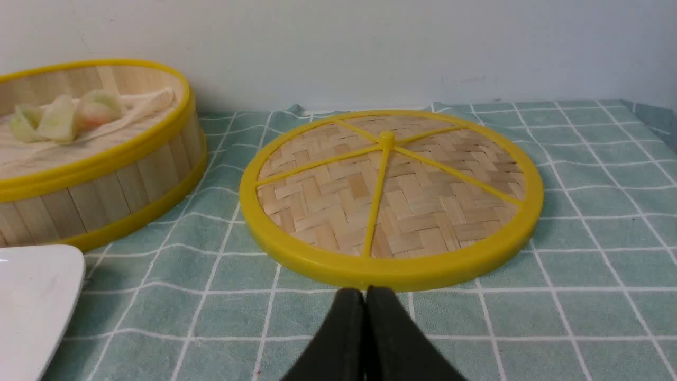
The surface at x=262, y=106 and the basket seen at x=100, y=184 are 25.6 cm apart.
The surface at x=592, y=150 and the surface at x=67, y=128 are 51.0 cm apart.
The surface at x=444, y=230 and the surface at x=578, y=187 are 15.2 cm apart.
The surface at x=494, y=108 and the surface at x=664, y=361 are 35.0 cm apart.
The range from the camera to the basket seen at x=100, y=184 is 35.8 cm.
